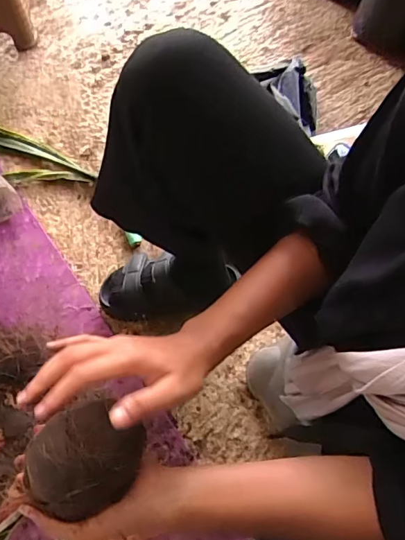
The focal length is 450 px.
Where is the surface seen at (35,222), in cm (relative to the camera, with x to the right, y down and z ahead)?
(-31.2, -8.8, 81.1)

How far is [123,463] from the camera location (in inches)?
13.49

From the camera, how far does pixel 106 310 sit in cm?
74.7

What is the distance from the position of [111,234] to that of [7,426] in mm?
364

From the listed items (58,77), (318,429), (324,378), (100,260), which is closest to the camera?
(324,378)

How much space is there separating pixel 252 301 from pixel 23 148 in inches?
25.45

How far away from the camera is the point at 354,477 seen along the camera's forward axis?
0.380 m

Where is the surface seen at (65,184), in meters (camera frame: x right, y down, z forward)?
(-0.262, -0.160, 0.836)

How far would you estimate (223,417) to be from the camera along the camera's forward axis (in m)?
0.711

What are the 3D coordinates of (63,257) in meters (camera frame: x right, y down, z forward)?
(-0.252, -0.022, 0.791)

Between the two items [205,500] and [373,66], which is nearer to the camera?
[205,500]

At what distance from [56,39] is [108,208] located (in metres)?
0.575

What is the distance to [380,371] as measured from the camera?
32.9cm

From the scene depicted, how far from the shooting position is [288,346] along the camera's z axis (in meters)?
0.648

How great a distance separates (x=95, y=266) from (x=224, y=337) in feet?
1.487

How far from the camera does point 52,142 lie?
0.868m

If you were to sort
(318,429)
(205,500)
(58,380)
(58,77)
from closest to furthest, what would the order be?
(58,380)
(205,500)
(318,429)
(58,77)

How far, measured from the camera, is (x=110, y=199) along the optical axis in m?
0.559

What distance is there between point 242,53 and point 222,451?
782 millimetres

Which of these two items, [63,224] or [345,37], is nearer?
[63,224]

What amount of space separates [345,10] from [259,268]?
2.810ft

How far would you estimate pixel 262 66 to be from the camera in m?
0.957

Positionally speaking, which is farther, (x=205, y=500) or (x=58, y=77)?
(x=58, y=77)
